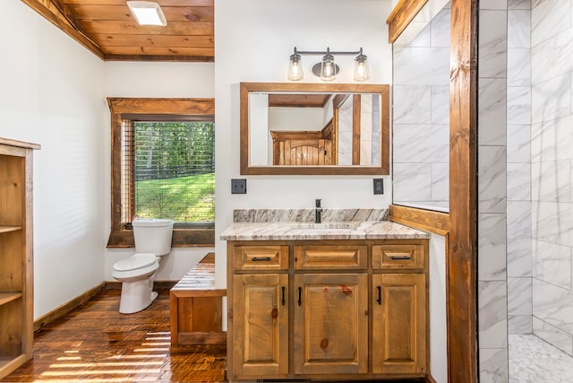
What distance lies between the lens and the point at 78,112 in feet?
9.39

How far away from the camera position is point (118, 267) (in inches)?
102

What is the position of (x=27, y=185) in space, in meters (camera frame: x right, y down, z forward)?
(-1.65, -0.04, 1.90)

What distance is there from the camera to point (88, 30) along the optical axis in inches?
114

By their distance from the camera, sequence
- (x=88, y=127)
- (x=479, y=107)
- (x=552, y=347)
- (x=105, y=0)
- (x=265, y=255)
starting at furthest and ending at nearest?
(x=88, y=127), (x=105, y=0), (x=552, y=347), (x=265, y=255), (x=479, y=107)

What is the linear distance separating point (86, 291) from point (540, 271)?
3938 mm

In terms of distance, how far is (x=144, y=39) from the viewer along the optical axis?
9.90 ft

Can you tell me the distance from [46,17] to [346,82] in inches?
98.0

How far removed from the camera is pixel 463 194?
4.46 ft

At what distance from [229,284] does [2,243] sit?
1.54m

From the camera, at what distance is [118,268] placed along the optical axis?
2.57 m

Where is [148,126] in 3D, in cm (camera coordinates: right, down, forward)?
(-157, -73, 338)

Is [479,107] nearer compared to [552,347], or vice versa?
[479,107]

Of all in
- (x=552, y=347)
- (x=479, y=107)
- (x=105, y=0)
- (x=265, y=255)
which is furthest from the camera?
(x=105, y=0)

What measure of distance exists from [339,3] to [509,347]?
8.86 feet

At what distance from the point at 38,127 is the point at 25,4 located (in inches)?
35.8

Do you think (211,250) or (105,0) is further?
(211,250)

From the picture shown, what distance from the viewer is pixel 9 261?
192 cm

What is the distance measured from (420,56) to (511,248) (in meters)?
1.56

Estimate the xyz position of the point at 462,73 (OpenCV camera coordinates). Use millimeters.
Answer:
(809, -539, 1370)

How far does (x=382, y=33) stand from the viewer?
2.22m

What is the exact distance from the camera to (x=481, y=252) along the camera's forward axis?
52.2 inches

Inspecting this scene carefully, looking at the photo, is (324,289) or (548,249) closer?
(324,289)
